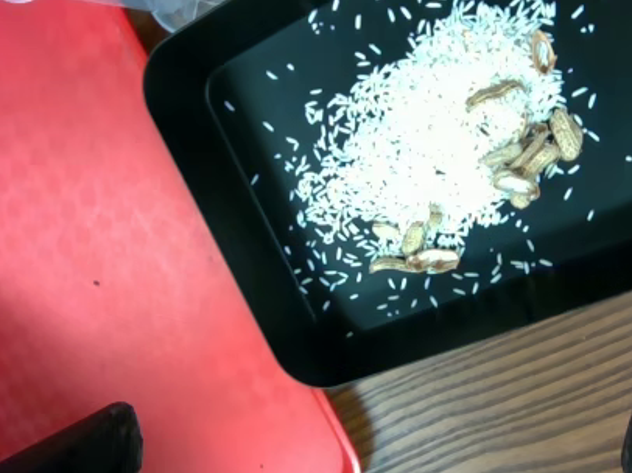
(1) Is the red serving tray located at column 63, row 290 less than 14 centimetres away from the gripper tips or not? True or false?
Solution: false
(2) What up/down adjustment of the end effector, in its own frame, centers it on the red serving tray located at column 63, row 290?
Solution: down: 9.1 centimetres
